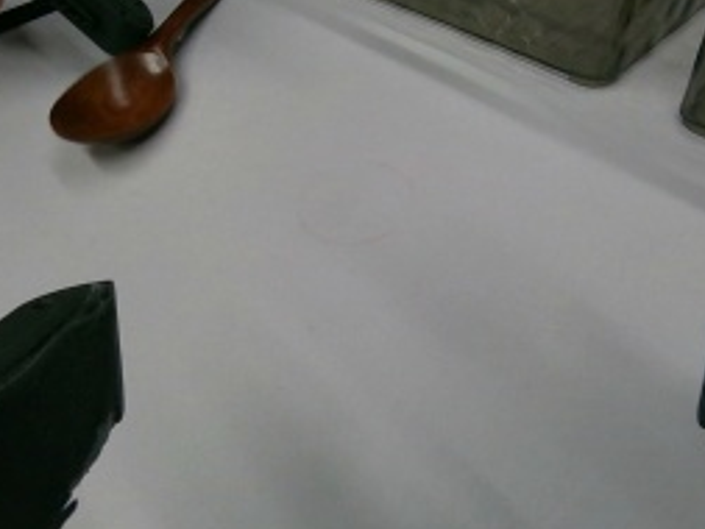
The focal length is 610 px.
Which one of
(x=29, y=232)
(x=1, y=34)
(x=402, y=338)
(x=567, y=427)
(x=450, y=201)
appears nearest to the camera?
(x=567, y=427)

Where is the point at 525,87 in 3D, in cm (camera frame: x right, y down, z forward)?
(6.5, -6.7, 22.8)

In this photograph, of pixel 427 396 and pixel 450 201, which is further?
pixel 450 201

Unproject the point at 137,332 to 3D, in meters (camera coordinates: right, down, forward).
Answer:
(-0.065, 0.021, 0.185)

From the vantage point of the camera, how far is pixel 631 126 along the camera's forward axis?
0.207 meters

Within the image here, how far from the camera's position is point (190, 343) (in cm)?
17.9

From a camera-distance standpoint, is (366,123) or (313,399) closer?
(313,399)

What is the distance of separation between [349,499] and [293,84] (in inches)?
6.72

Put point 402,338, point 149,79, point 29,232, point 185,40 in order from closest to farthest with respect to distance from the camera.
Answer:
1. point 402,338
2. point 29,232
3. point 149,79
4. point 185,40

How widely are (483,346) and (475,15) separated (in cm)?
15.1

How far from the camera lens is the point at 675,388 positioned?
0.489ft

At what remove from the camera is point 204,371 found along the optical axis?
0.173 metres

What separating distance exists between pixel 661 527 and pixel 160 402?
127 mm

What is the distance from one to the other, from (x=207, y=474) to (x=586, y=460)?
9.2cm

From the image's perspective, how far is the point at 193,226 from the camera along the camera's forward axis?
0.209 meters

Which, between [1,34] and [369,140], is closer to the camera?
[369,140]

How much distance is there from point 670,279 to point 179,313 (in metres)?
0.143

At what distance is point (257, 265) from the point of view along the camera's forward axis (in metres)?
0.194

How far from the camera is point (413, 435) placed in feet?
0.499

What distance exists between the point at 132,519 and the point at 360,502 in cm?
5.7

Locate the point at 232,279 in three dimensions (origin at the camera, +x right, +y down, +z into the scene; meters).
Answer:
(-0.038, 0.005, 0.192)

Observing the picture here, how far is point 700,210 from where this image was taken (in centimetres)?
18.0

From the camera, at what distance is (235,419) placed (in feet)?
0.531
